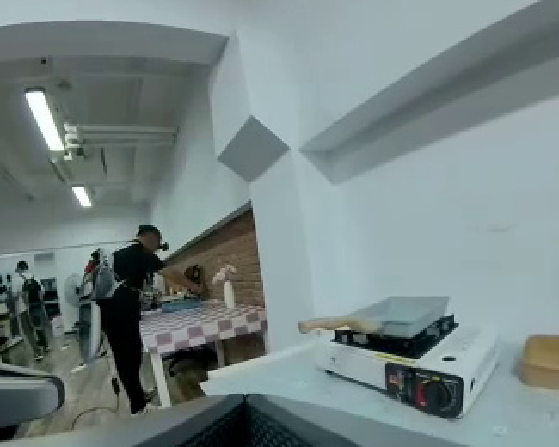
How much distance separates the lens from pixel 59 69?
70.53 inches

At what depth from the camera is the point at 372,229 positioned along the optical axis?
950 mm

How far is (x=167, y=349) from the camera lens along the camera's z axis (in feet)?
3.752

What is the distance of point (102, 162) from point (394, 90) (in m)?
3.907

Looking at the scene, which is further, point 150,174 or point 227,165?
point 150,174

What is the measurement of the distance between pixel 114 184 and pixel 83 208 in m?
1.136

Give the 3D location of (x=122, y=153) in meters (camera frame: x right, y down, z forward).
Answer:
(-2.271, -1.108, 3.431)

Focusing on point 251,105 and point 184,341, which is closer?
point 251,105

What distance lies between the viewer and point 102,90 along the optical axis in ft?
7.526

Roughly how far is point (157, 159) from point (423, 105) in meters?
3.855

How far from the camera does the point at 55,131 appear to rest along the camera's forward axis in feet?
7.389

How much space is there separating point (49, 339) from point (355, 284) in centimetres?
582.1

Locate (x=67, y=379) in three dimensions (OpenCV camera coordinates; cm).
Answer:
(-244.1, 174.4, 205.0)

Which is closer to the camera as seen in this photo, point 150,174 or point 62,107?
point 62,107

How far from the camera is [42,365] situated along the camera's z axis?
7.934 feet

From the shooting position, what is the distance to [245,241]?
74.11 inches

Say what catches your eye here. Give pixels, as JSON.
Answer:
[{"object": "frying pan", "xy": [408, 313]}]

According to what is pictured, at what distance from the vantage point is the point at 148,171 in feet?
13.523
